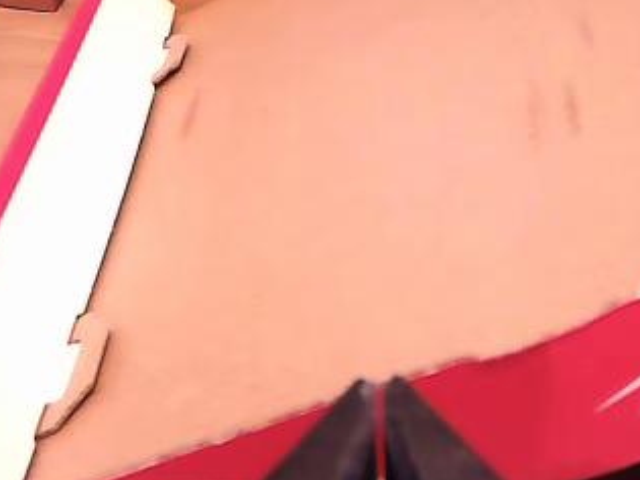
From where the picture was taken, the spot at pixel column 389, row 318 is about 21.9 cm away.
Ranking the spot at pixel column 202, row 102 and the spot at pixel column 155, row 293 by depth, the farther comes out as the spot at pixel column 202, row 102.
The distance between the camera and the spot at pixel column 112, row 78 comes out to 37.0 cm.
The camera depth at the spot at pixel column 131, row 41 is 39.7 cm.
A string stretched from the spot at pixel column 131, row 41 to the spot at pixel column 202, row 102 would measure 5.1 cm.
The spot at pixel column 464, row 147 sits 25.2 cm from the camera.
From the lens, the spot at pixel column 610, row 238 is about 19.8 cm away.
